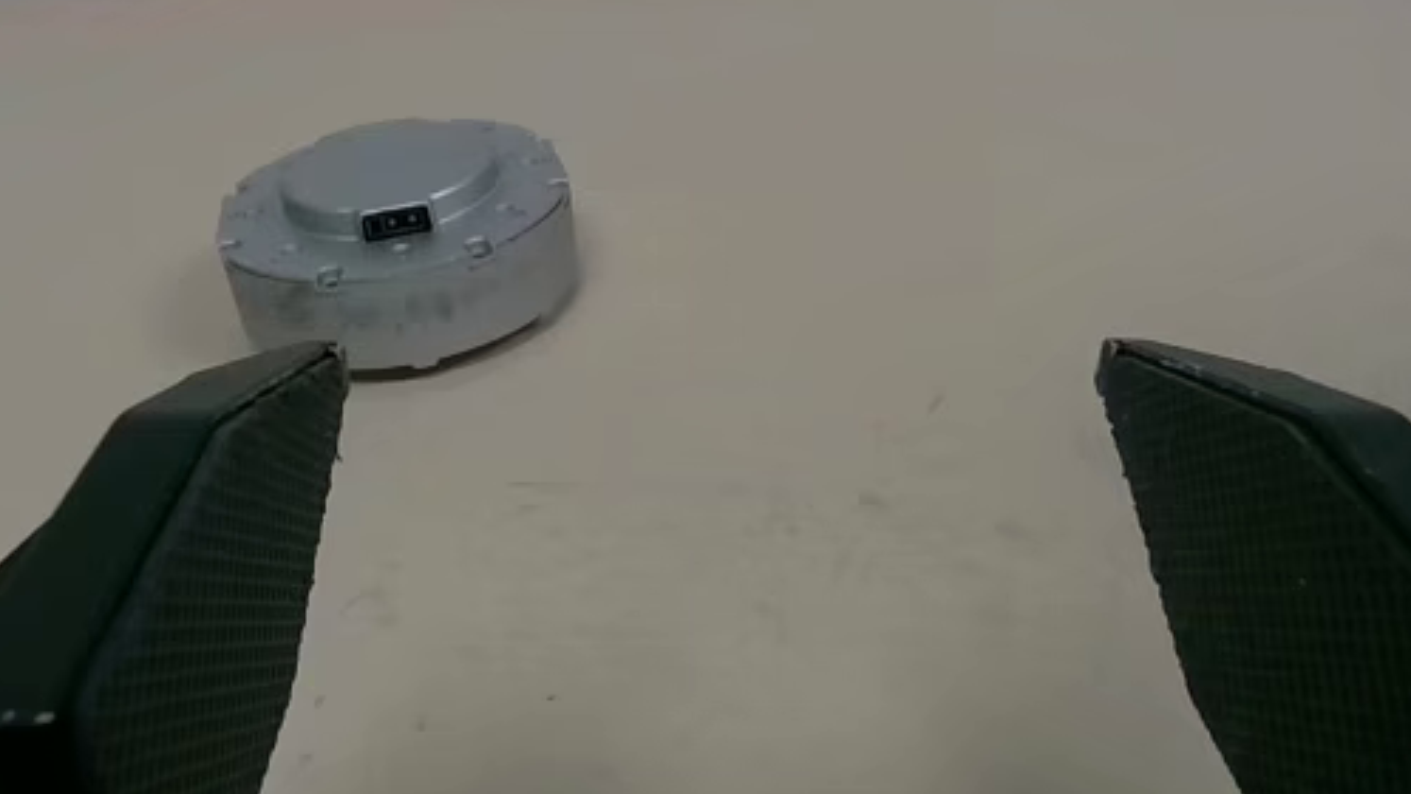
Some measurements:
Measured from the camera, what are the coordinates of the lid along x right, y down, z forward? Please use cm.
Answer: (-5.4, -2.4, 25.4)
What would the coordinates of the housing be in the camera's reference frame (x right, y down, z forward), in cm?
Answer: (-4.8, -0.1, 23.6)
